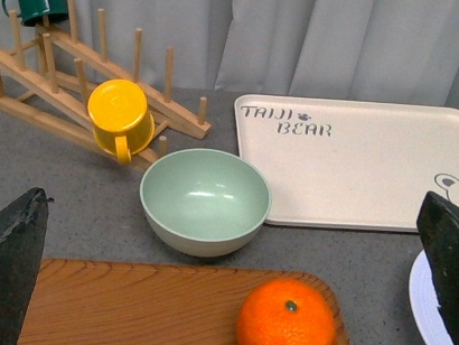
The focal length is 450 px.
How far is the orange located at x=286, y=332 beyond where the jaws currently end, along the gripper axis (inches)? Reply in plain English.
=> In the pointing direction, the distance still to close between the jaws and the orange located at x=286, y=332 is 5 inches.
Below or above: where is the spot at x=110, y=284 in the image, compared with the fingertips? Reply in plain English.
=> In the image, the spot at x=110, y=284 is below the fingertips.
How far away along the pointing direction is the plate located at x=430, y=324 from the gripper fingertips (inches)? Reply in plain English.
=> Measured along the approach axis, the fingertips are short of the plate located at x=430, y=324 by 6 inches.
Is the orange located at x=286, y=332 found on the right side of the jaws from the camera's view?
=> Yes
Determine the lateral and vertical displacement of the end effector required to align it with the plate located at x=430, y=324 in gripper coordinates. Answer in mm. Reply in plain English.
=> To line the gripper up with the plate located at x=430, y=324 in its own frame, it should move 199 millimetres right and 274 millimetres down.
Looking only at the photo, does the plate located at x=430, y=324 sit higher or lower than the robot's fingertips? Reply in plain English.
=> The plate located at x=430, y=324 is lower in the photo.
